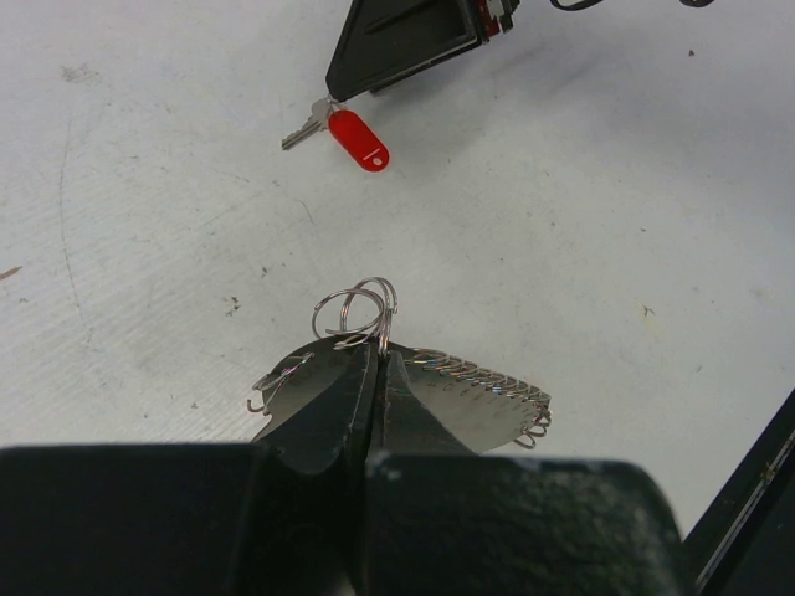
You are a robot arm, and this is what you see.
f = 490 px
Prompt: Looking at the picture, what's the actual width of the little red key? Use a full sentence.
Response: From the image, the width of the little red key is estimated at 0.8 in.

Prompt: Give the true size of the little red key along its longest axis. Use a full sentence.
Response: Tip to tip, the little red key measures about 1.9 in.

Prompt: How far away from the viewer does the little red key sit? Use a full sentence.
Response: The depth of the little red key is 12.3 in.

